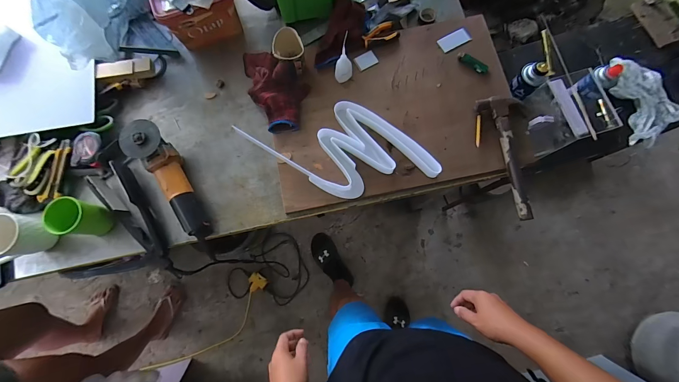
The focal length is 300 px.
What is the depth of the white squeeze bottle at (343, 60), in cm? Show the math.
Edges: (346, 30), (346, 82)
Physical span across the view ≈ 11.9 cm
Apparent span = 82 − 30 = 52 px
Distance = focal length × physical span / apparent span = 300 × 11.9 / 52 = 68.7 cm
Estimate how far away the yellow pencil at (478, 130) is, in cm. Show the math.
Edges: (478, 114), (477, 147)
Physical span across the view ≈ 7.8 cm
Apparent span = √((478 − 477)² + (147 − 114)²) = 33 px
Distance = focal length × physical span / apparent span = 300 × 7.8 / 33 = 70.9 cm
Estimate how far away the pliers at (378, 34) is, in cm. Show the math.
Edges: (364, 43), (399, 32)
Physical span across the view ≈ 9.4 cm
Apparent span = √((399 − 364)² + (43 − 32)²) = 37 px
Distance = focal length × physical span / apparent span = 300 × 9.4 / 37 = 76.2 cm
